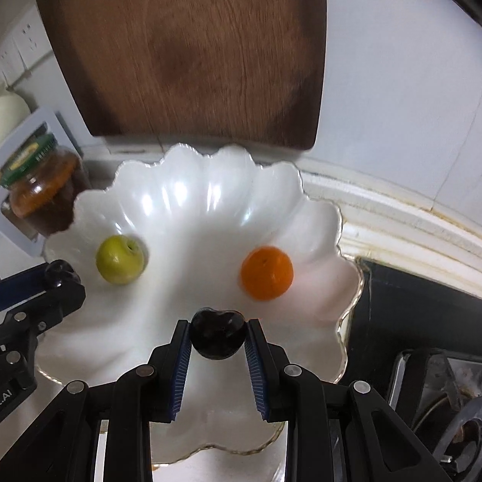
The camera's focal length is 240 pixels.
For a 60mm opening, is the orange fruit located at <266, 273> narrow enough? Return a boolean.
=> true
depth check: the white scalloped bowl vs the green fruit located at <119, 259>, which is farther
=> In this photo, of the white scalloped bowl and the green fruit located at <119, 259>, the more distant one is the white scalloped bowl.
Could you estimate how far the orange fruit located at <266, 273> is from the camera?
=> The camera is separated from the orange fruit located at <266, 273> by 184mm.
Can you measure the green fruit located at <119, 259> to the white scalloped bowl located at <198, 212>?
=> The real-world distance between the green fruit located at <119, 259> and the white scalloped bowl located at <198, 212> is approximately 102mm.
